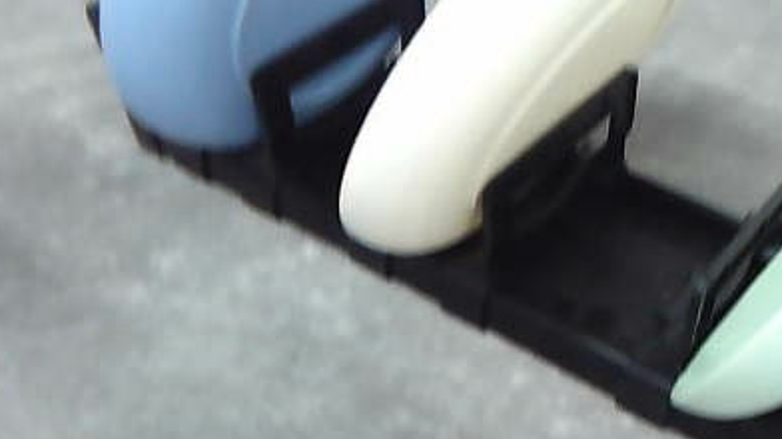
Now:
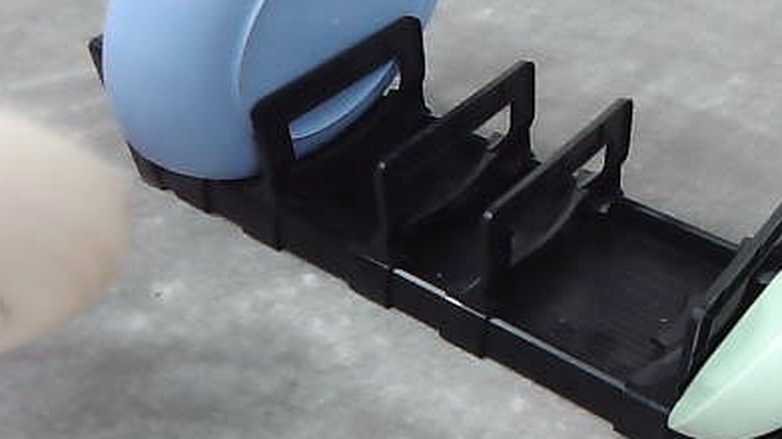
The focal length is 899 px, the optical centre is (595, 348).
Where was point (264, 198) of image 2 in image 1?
[264, 167]
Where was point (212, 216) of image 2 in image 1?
[211, 185]
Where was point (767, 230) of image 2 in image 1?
[771, 204]
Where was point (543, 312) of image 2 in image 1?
[545, 284]
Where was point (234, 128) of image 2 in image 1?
[233, 95]
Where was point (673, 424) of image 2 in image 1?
[674, 400]
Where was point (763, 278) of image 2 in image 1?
[766, 253]
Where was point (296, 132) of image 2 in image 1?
[295, 100]
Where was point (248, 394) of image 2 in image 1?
[248, 366]
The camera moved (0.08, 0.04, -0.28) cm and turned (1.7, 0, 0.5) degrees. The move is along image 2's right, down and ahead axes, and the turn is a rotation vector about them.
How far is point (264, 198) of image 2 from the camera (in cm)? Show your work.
Match in image 1: (264, 167)
Lens distortion: small
With the camera's turn undone = (264, 167) rotated by (-1.7, 0, -0.5) degrees = (264, 197)
Shift in y = 197 - 198 = -1 px, too small to triangulate
Depth by eye ≈ 42.5 cm
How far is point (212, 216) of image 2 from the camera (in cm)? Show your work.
Match in image 1: (211, 185)
Lens distortion: small
With the camera's turn undone = (211, 185) rotated by (-1.7, 0, -0.5) degrees = (212, 216)
Shift in x = 212 - 212 = 0 px, too small to triangulate
Depth by eye ≈ 45.4 cm
